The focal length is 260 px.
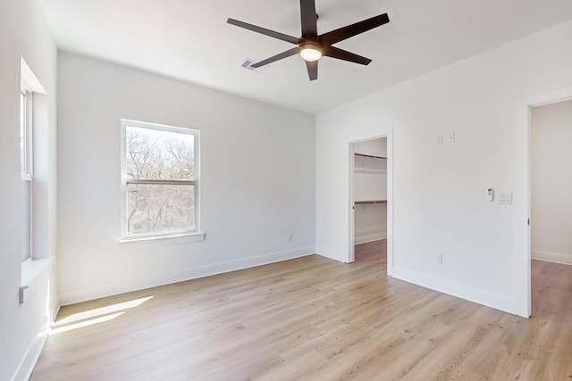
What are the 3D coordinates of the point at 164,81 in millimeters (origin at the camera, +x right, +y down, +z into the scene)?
(-1606, -1435, 3432)

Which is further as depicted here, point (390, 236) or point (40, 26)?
point (390, 236)

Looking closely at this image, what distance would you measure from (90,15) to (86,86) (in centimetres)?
96

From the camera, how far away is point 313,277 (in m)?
3.71

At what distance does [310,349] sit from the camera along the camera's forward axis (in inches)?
80.8

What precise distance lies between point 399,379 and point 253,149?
11.3 feet

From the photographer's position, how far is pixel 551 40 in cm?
240

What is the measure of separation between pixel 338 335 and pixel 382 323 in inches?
19.5

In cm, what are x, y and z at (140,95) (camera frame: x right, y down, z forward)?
(-182, -120, 327)

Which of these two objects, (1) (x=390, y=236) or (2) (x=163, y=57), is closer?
(2) (x=163, y=57)

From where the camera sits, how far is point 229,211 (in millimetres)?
4027

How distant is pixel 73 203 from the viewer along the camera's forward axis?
287 centimetres

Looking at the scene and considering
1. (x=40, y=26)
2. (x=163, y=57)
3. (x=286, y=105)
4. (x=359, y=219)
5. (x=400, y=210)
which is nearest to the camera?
(x=40, y=26)

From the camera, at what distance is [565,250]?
14.0ft

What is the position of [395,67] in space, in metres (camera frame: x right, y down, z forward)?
(1.32, -1.49, 3.15)

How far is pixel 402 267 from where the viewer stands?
3629mm

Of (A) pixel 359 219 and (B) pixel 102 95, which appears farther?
(A) pixel 359 219

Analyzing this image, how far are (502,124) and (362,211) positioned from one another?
3585 millimetres

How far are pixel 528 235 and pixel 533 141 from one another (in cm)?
311

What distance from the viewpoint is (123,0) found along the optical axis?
80.6 inches

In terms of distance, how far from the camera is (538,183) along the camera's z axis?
178 inches

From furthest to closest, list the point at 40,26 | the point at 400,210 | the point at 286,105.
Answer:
the point at 286,105, the point at 400,210, the point at 40,26

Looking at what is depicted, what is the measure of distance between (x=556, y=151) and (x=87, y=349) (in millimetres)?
6748
